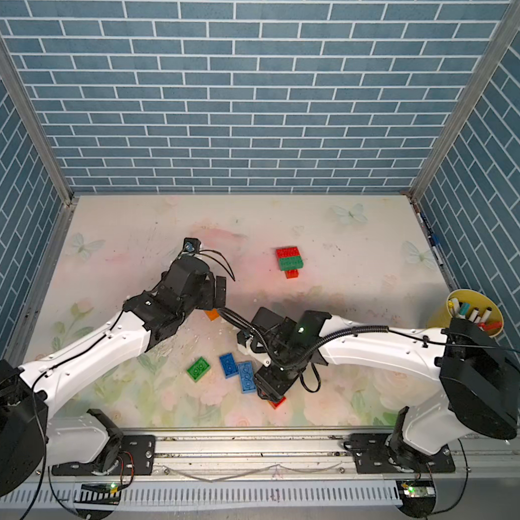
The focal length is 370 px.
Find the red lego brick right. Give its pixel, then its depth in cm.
(289, 252), 103.9 cm
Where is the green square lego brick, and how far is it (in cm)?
(197, 370), 85.2 cm
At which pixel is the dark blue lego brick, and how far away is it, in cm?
(229, 366), 85.6 cm
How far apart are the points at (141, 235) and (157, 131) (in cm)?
31.7
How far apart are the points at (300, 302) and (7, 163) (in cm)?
84.7
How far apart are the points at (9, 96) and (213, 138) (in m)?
0.548
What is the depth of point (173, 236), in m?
1.131
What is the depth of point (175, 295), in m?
0.627
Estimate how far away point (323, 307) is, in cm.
97.5
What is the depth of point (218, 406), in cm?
81.8
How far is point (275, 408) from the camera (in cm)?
81.1
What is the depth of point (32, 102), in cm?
100.8
